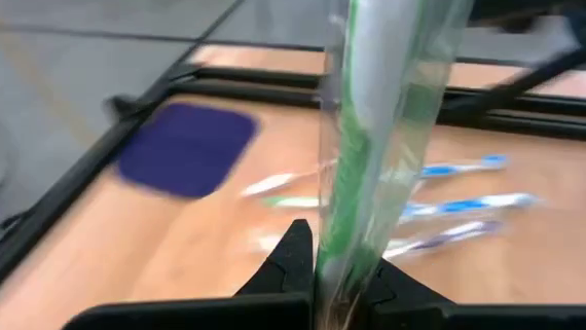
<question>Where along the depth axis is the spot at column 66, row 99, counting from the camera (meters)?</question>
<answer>2.259 m</answer>
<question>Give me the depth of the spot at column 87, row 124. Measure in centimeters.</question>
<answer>202.8 cm</answer>
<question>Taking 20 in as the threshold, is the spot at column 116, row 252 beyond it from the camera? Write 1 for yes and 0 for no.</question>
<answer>0</answer>
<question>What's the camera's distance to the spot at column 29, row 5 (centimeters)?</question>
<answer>357.5 cm</answer>
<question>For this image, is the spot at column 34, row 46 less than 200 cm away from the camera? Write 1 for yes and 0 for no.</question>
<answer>0</answer>
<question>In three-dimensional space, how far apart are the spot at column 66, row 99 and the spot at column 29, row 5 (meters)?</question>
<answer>2.253 m</answer>
